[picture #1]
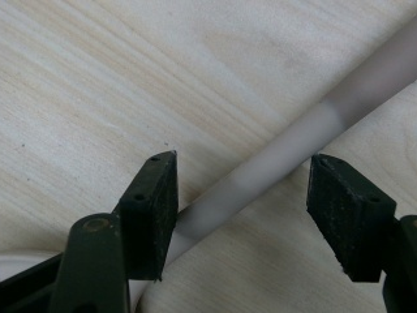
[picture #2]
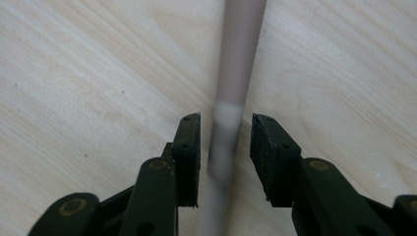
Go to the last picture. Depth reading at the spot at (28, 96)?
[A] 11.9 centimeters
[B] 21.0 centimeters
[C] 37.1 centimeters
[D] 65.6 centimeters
A
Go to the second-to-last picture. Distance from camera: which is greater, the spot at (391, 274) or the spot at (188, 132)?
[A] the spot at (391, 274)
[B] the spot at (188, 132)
B
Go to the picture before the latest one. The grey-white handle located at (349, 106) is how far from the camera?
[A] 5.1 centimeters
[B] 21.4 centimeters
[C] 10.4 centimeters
C
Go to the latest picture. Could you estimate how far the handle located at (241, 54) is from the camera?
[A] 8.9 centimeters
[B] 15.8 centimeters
A
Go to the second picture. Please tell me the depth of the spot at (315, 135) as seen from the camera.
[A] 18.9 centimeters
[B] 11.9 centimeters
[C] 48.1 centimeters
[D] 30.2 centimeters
B
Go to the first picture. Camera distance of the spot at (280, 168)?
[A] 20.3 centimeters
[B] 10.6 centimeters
B
